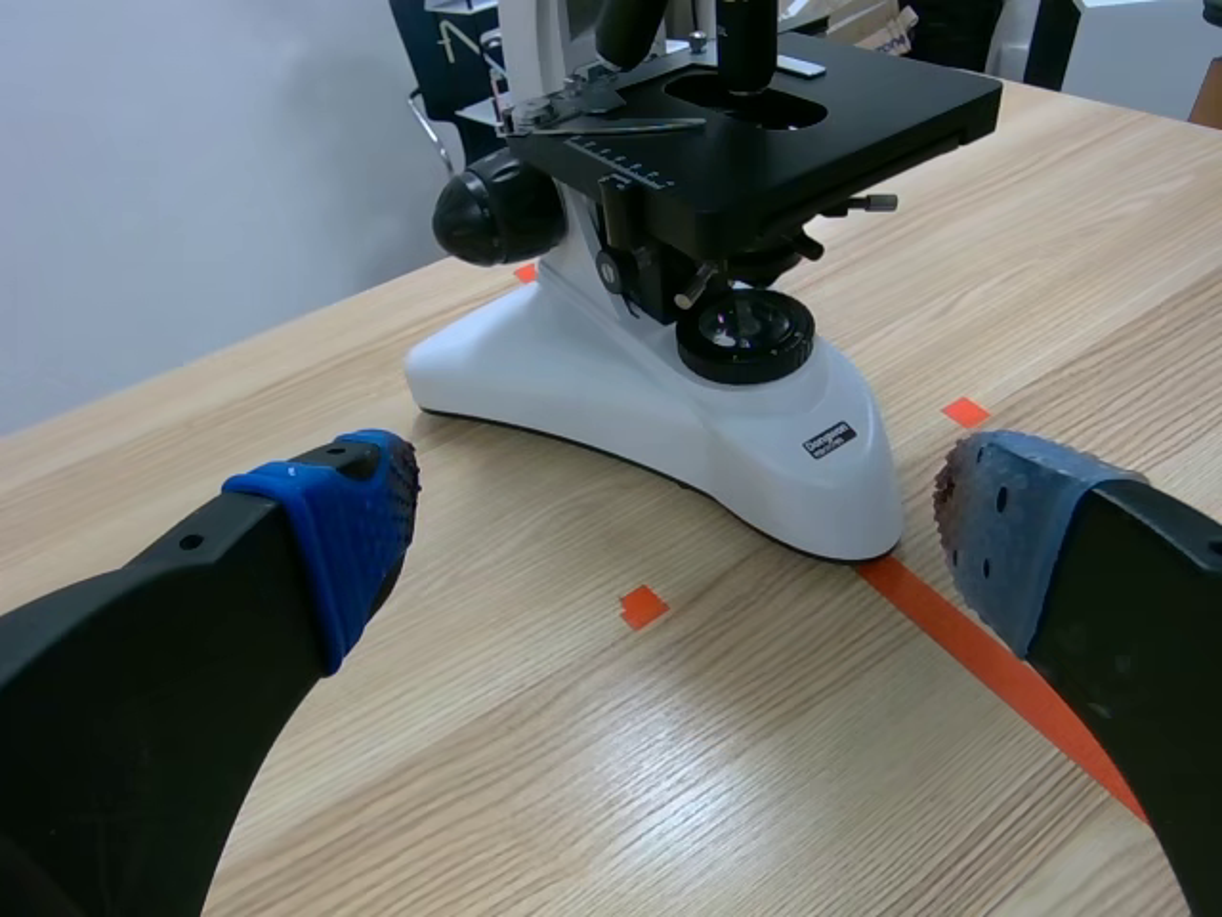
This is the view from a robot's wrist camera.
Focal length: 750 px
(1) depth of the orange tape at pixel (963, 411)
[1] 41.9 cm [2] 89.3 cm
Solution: 1
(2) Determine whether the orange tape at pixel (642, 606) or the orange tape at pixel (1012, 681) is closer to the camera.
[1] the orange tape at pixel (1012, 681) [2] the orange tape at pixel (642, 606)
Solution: 1
